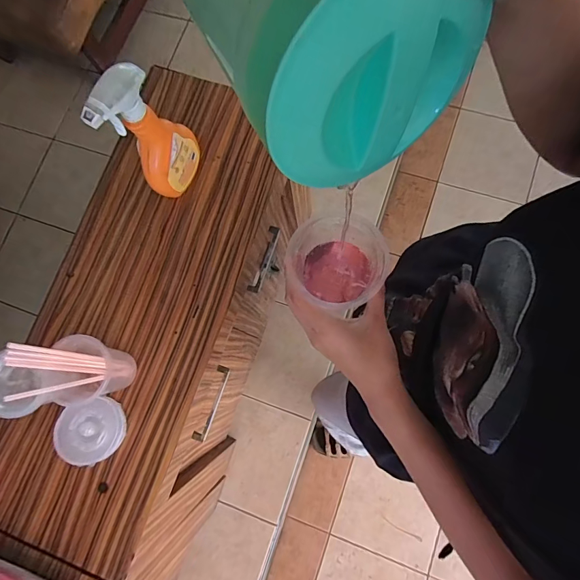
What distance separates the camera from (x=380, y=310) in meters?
0.341

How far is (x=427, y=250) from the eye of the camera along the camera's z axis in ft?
1.618

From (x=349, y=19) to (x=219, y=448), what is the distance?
1000 millimetres

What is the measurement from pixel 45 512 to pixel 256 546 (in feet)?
2.196

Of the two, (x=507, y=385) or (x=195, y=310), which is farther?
(x=195, y=310)

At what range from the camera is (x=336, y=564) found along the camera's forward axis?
3.711ft

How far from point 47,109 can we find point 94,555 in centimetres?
134.5

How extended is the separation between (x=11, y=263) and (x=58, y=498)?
3.265 ft

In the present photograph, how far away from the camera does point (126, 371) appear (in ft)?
1.941

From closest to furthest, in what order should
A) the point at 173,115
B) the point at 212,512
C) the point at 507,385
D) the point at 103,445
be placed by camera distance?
the point at 507,385
the point at 103,445
the point at 173,115
the point at 212,512

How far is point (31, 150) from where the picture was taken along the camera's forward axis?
135.2cm

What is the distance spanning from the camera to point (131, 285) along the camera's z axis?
636mm

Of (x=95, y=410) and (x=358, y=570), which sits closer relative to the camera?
(x=95, y=410)

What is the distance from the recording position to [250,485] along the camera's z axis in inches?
43.79

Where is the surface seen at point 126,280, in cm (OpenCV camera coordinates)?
(-26.7, -1.5, 63.9)

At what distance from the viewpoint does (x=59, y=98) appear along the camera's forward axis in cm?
130.4

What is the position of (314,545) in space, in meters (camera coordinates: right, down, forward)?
(0.071, 0.749, 1.148)

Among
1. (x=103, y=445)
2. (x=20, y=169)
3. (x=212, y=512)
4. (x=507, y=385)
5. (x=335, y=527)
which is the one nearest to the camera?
(x=507, y=385)

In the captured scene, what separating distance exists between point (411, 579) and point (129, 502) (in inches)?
36.13

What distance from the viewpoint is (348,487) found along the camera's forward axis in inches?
46.10

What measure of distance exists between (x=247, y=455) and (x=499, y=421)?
39.87 inches

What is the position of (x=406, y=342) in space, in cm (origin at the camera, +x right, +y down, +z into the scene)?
(11.4, 5.1, 38.3)

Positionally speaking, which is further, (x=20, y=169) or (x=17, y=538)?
(x=20, y=169)
